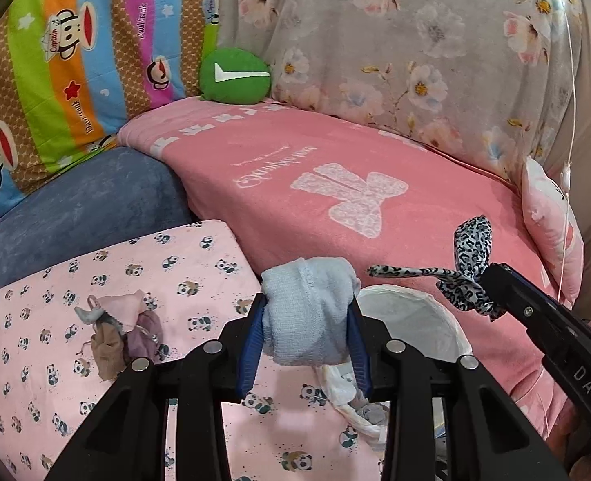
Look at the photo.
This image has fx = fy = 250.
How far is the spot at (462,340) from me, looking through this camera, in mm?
About 318 mm
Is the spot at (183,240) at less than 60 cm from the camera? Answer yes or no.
Yes
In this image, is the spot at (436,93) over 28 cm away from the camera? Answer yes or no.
Yes
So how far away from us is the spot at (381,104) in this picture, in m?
About 0.84 m
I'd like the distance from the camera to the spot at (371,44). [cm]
About 69 cm
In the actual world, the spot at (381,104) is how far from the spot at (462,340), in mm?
About 873 mm
